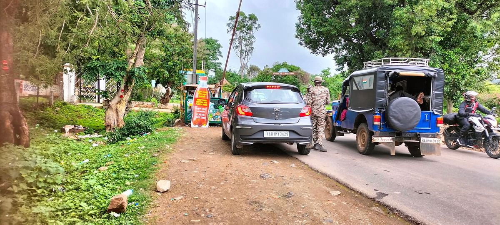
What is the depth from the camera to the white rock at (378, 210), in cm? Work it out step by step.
Edges: (370, 207), (384, 213)
Actual size across the view ≈ 19.2 cm
Size in pixels = √((384 − 370)² + (213 − 207)²) = 15 px
Focal length ≈ 300 px
Depth = focal length × actual size ÷ size in pixels = 300 × 19.2 ÷ 15 = 384.0 cm
